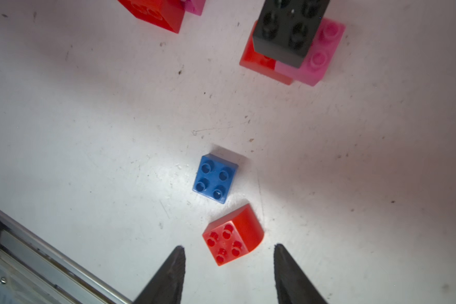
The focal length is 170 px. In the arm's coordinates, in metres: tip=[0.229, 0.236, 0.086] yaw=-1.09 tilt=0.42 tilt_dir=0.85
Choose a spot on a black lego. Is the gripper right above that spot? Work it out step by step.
Black lego: pixel (286, 27)
Going straight down, the gripper lands at: (244, 207)
Offset right in the picture ≈ 0.028 m
Offset up in the picture ≈ 0.118 m
Picture right, in the arm's axes = (cos(yaw), sin(yaw)) = (cos(-1.09), sin(-1.09)) = (0.462, -0.887)
Picture up, in the arm's axes = (-sin(yaw), cos(yaw)) = (0.887, 0.462)
Move = offset right × picture right + offset up × picture up = 0.028 × (0.462, -0.887) + 0.118 × (0.887, 0.462) = (0.118, 0.030) m
Goal = tip + move = (0.229, 0.236) + (0.118, 0.030) = (0.347, 0.266) m
Length of the move = √(0.118² + 0.030²) = 0.122 m
Lined up (within 0.02 m)? 0.122 ≥ 0.02, so no
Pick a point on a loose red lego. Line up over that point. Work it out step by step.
Loose red lego: pixel (233, 236)
Going straight down, the gripper lands at: (244, 207)
Offset right in the picture ≈ -0.009 m
Offset up in the picture ≈ -0.022 m
Picture right, in the arm's axes = (cos(yaw), sin(yaw)) = (cos(-1.09), sin(-1.09)) = (0.462, -0.887)
Picture up, in the arm's axes = (-sin(yaw), cos(yaw)) = (0.887, 0.462)
Move = offset right × picture right + offset up × picture up = -0.009 × (0.462, -0.887) + (-0.022) × (0.887, 0.462) = (-0.024, -0.002) m
Goal = tip + move = (0.229, 0.236) + (-0.024, -0.002) = (0.205, 0.234) m
Length of the move = √((-0.024)² + (-0.002)²) = 0.024 m
Lined up before the move (within 0.02 m)? 0.024 ≥ 0.02, so no
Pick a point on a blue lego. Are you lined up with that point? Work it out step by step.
Blue lego: pixel (216, 177)
Going straight down, the gripper lands at: (244, 207)
Offset right in the picture ≈ -0.025 m
Offset up in the picture ≈ 0.028 m
Picture right, in the arm's axes = (cos(yaw), sin(yaw)) = (cos(-1.09), sin(-1.09)) = (0.462, -0.887)
Picture up, in the arm's axes = (-sin(yaw), cos(yaw)) = (0.887, 0.462)
Move = offset right × picture right + offset up × picture up = -0.025 × (0.462, -0.887) + 0.028 × (0.887, 0.462) = (0.013, 0.035) m
Goal = tip + move = (0.229, 0.236) + (0.013, 0.035) = (0.242, 0.271) m
Length of the move = √(0.013² + 0.035²) = 0.037 m
Lined up (within 0.02 m)? 0.037 ≥ 0.02, so no
